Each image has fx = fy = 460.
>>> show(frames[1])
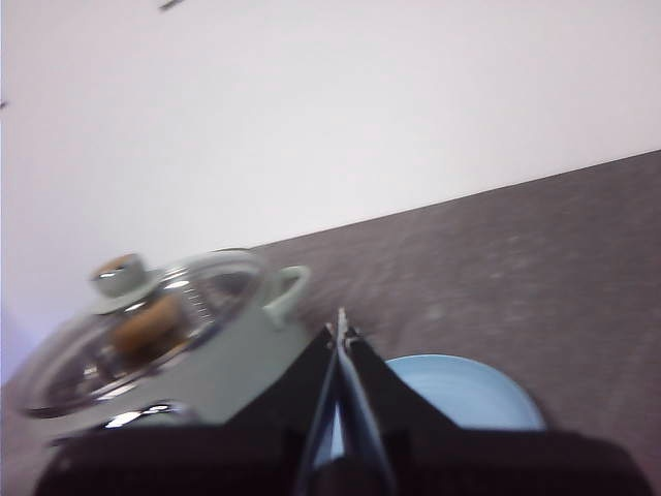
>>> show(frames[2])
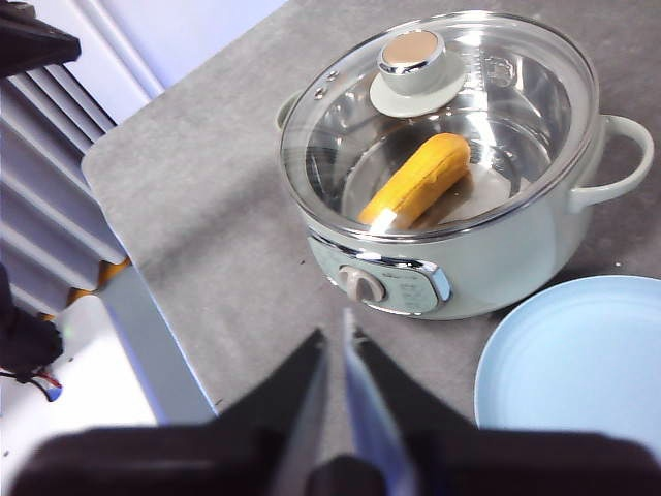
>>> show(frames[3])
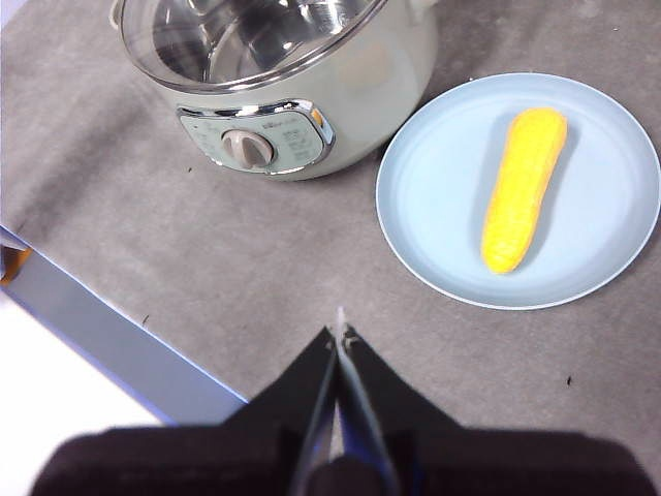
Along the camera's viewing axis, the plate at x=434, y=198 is 0.384 m out.
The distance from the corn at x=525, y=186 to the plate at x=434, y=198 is 0.076 m.
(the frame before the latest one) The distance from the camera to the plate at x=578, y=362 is 0.349 m.
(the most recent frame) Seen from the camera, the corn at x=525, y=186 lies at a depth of 0.330 m.
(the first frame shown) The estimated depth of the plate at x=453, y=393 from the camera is 0.383 m.
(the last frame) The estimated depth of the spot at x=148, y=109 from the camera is 0.539 m.
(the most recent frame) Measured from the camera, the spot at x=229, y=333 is 0.395 m away.
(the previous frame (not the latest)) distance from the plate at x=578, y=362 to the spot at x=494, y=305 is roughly 0.073 m
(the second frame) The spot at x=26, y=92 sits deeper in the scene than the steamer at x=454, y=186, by 0.814 m.
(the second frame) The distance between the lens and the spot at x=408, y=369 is 0.394 m.
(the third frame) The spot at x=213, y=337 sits 0.397 m from the camera.
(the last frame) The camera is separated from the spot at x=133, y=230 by 0.471 m.
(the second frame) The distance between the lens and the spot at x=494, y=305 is 0.360 m.
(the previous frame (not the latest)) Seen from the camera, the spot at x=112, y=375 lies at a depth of 0.494 m.
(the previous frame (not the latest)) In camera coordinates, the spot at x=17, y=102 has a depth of 1.263 m.
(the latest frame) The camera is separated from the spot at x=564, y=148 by 0.370 m.
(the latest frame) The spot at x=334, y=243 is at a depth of 0.401 m.
